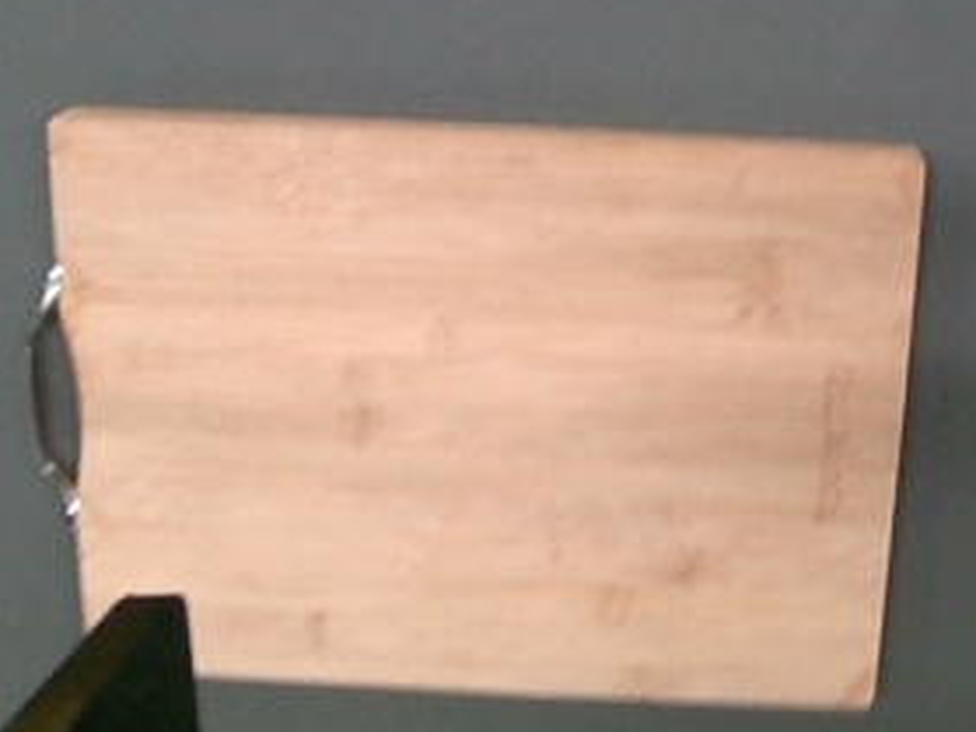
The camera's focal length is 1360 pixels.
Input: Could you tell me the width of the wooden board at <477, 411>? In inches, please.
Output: about 13 inches
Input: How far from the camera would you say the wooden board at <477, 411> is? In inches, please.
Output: about 21 inches
